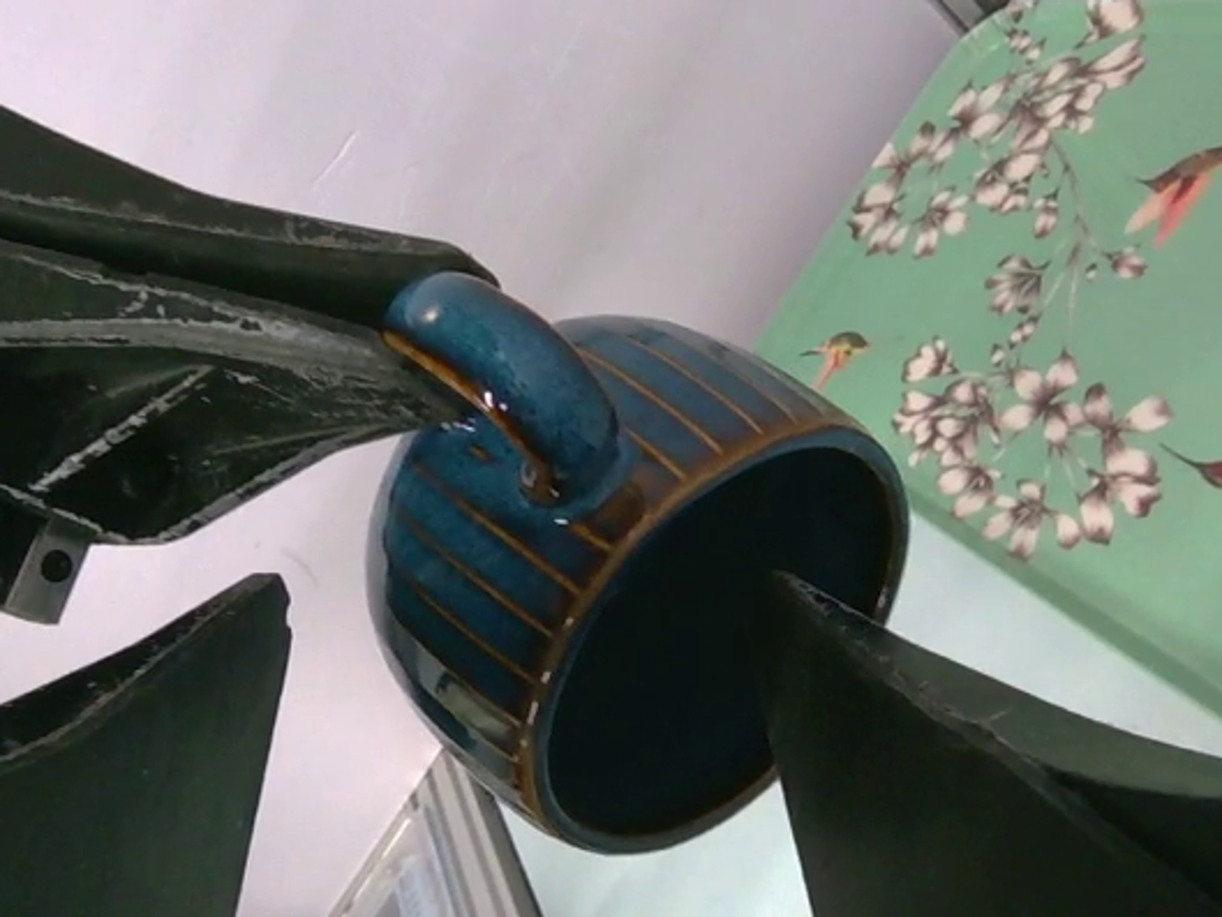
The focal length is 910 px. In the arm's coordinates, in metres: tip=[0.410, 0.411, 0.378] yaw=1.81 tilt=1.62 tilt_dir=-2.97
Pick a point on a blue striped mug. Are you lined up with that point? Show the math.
Blue striped mug: at (576, 539)
Going straight down, the gripper lands at: (516, 588)
Offset right in the image ≈ 0.027 m
Offset up in the image ≈ -0.014 m, ignoring height (the point only appears above the landing spot because of the viewpoint)
Image right, in the arm's axes = (cos(yaw), sin(yaw)) = (cos(1.81), sin(1.81)) = (-0.237, 0.972)
Image up, in the arm's axes = (-sin(yaw), cos(yaw)) = (-0.972, -0.237)
Move = offset right * image right + offset up * image up = 0.027 * (-0.237, 0.972) + (-0.014) * (-0.972, -0.237) = (0.007, 0.030) m
New position = tip + move = (0.410, 0.411) + (0.007, 0.030) = (0.417, 0.441) m
Length of the move = sqrt(0.007^2 + 0.030^2) = 0.031 m
Lined up (within 0.02 m)? 0.031 >= 0.02, so no
